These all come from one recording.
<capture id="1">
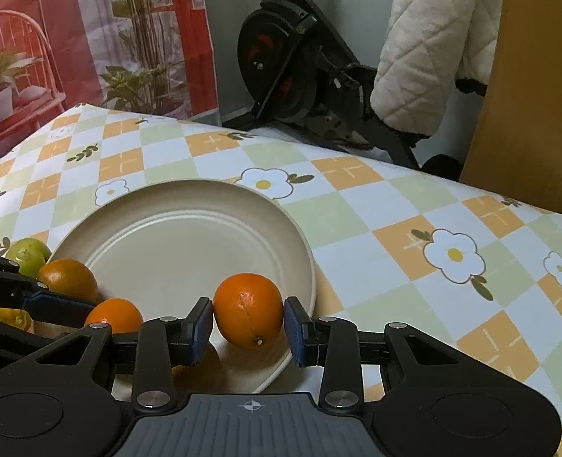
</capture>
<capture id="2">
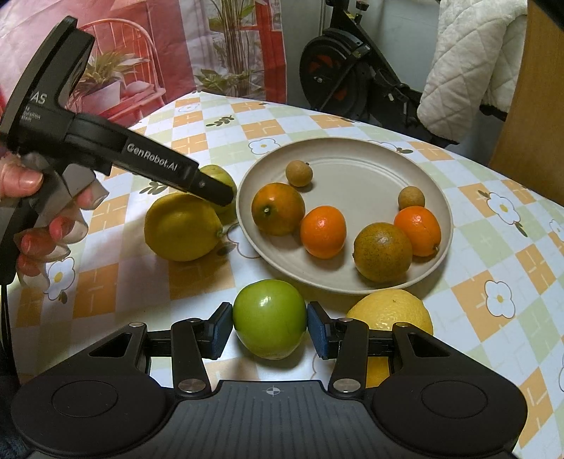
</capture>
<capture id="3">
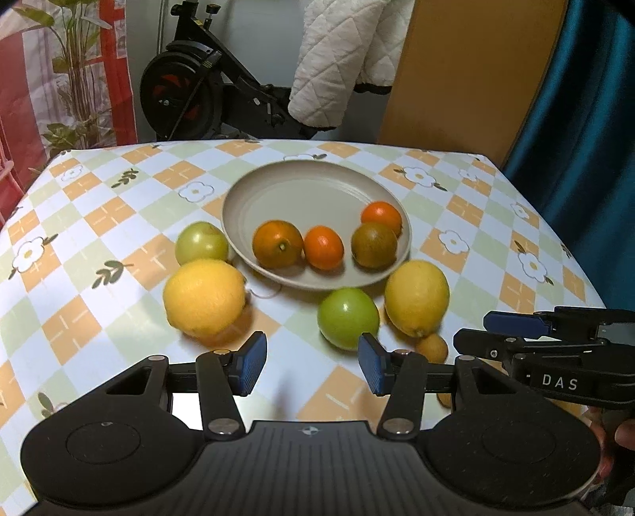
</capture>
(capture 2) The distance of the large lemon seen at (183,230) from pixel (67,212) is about 9.2 cm.
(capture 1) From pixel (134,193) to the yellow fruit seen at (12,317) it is 14.5 cm.
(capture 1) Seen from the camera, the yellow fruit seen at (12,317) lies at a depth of 15.8 cm.
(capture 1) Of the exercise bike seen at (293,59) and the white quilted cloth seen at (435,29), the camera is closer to the white quilted cloth.
